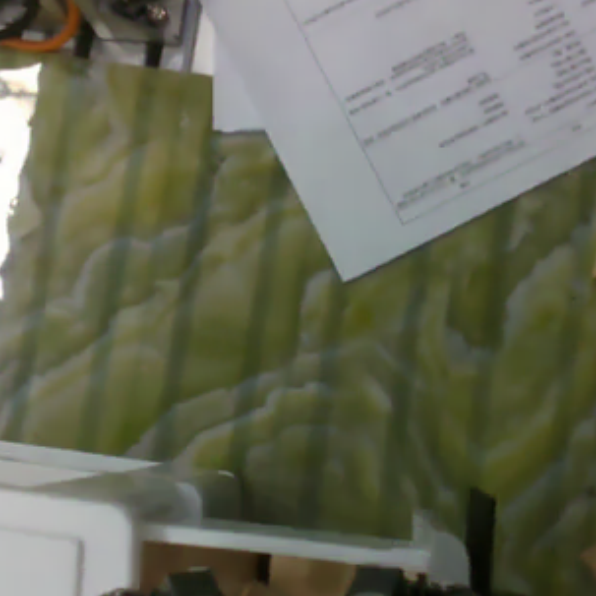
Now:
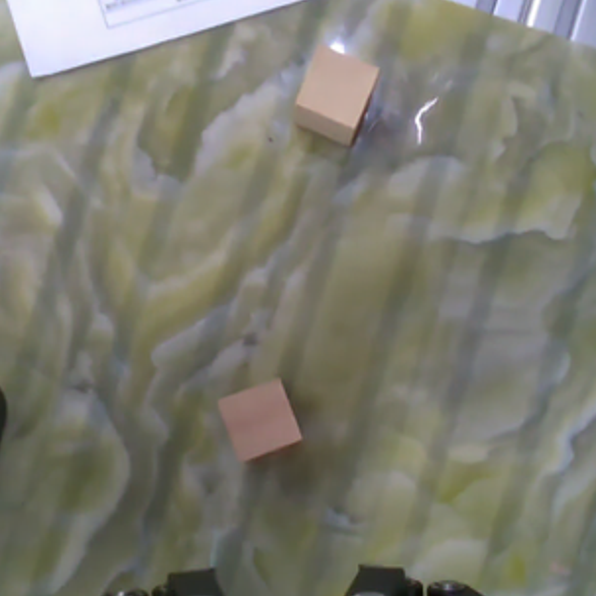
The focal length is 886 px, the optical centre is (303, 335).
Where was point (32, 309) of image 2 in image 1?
[380, 493]
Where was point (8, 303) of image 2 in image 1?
[358, 491]
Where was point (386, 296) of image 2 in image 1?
out of view
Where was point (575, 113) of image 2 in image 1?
out of view
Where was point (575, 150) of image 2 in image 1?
out of view
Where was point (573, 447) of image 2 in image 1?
out of view
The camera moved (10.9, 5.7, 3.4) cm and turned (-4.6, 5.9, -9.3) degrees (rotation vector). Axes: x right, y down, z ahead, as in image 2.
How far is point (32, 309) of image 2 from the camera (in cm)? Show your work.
In image 1: (380, 493)
Lens distortion: small
With the camera's turn undone = (380, 493) rotated by (4.6, -5.9, 9.3) degrees = (268, 423)
Parallax in x = 268 - 32 = 236 px
Pixels from centre = 268 - 303 = -35 px
Depth = (focal length · move right - pixels from centre · move ahead) / parallax = (886 · 10.9 - (-35) · 3.4) / 236 = (9657.4 - (-119)) / 236 = 9776.4 / 236 = 41.4 cm
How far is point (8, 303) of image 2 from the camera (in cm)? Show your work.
In image 1: (358, 491)
Lens distortion: small
With the camera's turn undone = (358, 491) rotated by (4.6, -5.9, 9.3) degrees = (247, 418)
Parallax in x = 247 - 8 = 239 px
Pixels from centre = 247 - 303 = -56 px
Depth = (focal length · move right - pixels from centre · move ahead) / parallax = (886 · 10.9 - (-56) · 3.4) / 239 = (9657.4 - (-190.4)) / 239 = 9847.8 / 239 = 41.2 cm
